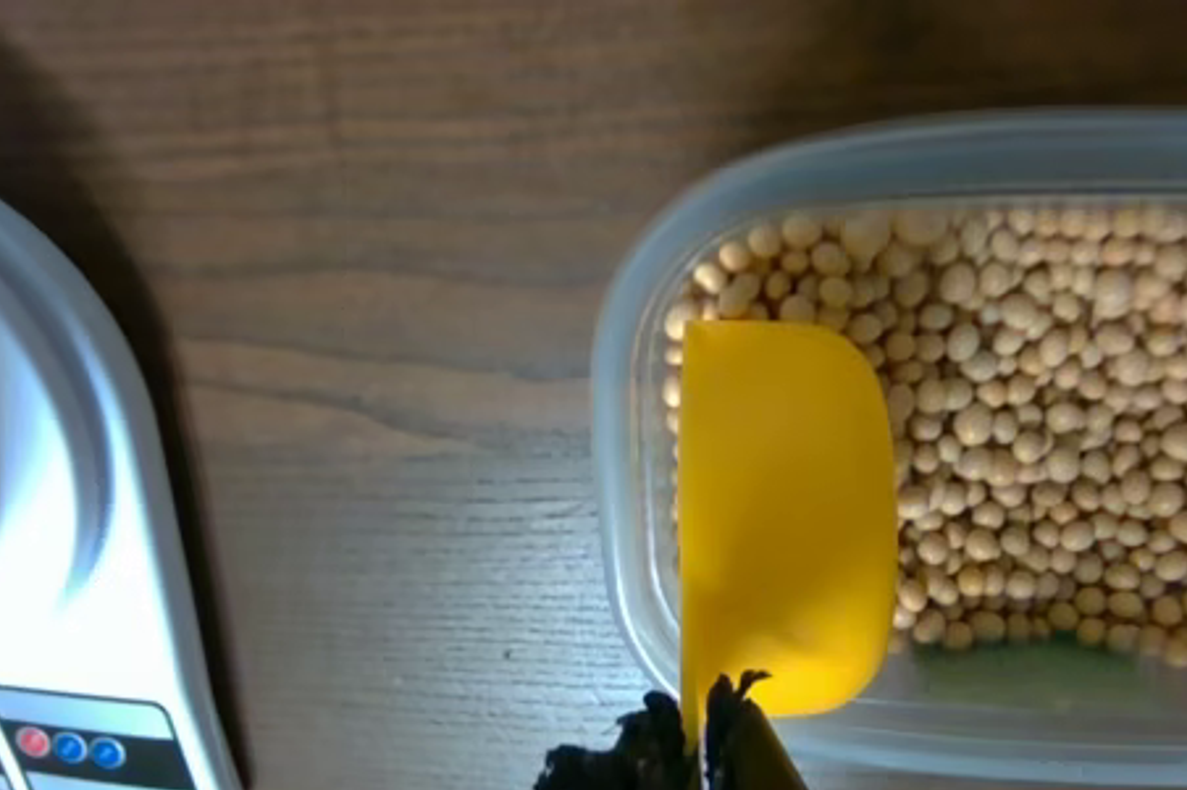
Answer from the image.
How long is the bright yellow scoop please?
Around 5.3cm

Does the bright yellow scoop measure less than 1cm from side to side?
No

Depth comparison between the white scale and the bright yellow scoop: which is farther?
The white scale

